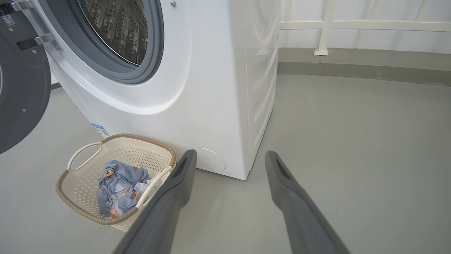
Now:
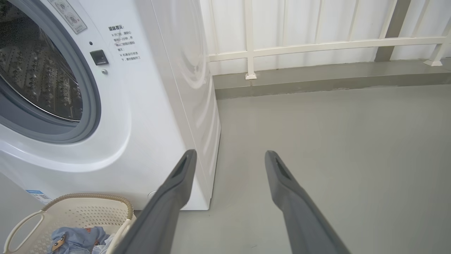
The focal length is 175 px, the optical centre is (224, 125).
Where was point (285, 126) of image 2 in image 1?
[352, 115]
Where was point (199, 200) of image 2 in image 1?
[239, 169]
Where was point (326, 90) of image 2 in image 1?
[416, 83]
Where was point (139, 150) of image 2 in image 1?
[191, 101]
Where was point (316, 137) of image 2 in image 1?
[391, 135]
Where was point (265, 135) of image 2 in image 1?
[324, 121]
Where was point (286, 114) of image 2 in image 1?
[356, 102]
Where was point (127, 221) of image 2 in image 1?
[168, 168]
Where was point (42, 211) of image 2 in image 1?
[101, 142]
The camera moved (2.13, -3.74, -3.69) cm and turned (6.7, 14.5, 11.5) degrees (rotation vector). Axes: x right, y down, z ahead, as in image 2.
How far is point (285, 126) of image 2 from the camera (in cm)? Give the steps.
Same point in image 1: (352, 115)
Lens distortion: small
Corrected for the turn = (352, 115) rotated by (-6.7, -14.5, -11.5) degrees = (291, 118)
Parallax in y = 118 - 126 = -8 px, too small to triangulate
Depth by eye: about 76.4 cm
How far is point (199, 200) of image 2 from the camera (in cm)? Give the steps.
Same point in image 1: (239, 169)
Lens distortion: small
Corrected for the turn = (239, 169) rotated by (-6.7, -14.5, -11.5) degrees = (205, 192)
Parallax in y = 192 - 200 = -8 px, too small to triangulate
Depth by eye: about 46.0 cm
